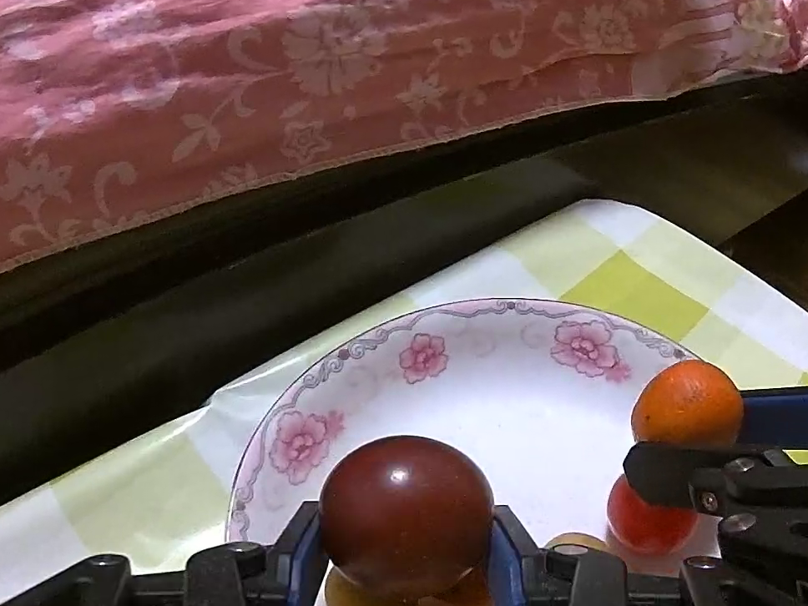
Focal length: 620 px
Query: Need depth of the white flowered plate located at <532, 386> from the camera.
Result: I'd say 9.1 inches.
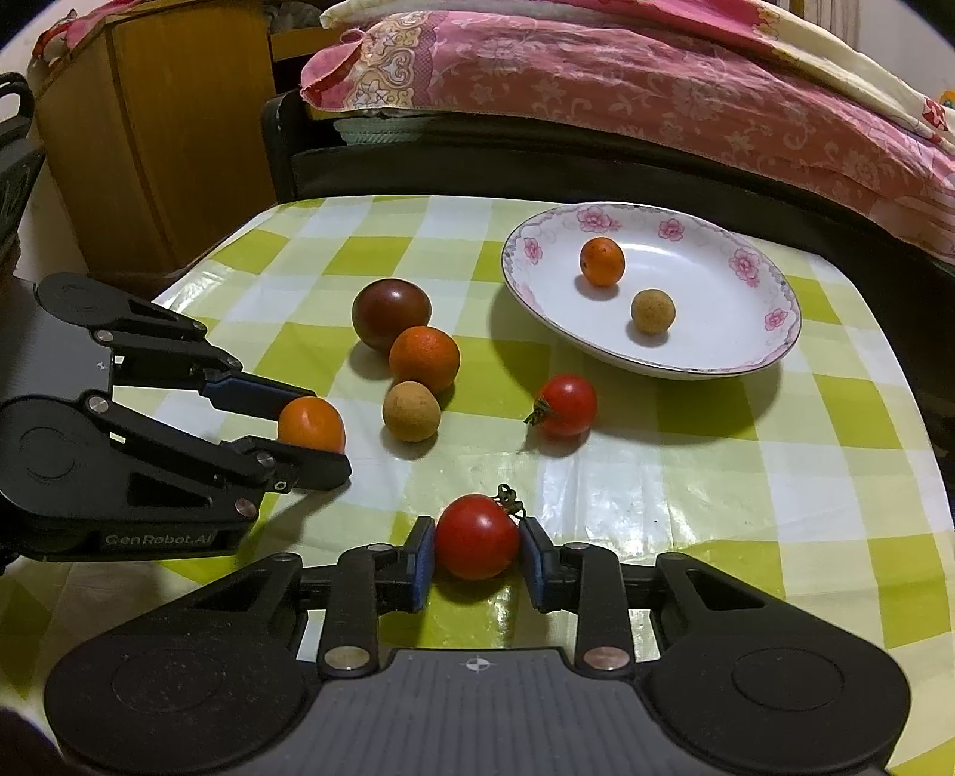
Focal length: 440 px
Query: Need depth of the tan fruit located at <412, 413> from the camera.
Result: I'd say 7.3 inches.
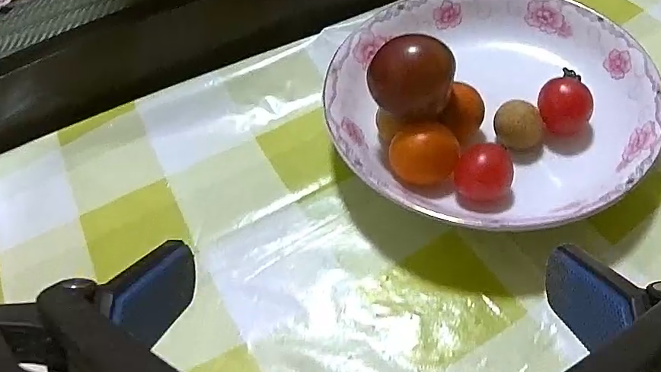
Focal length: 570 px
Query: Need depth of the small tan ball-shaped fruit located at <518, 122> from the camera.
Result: I'd say 10.9 inches.
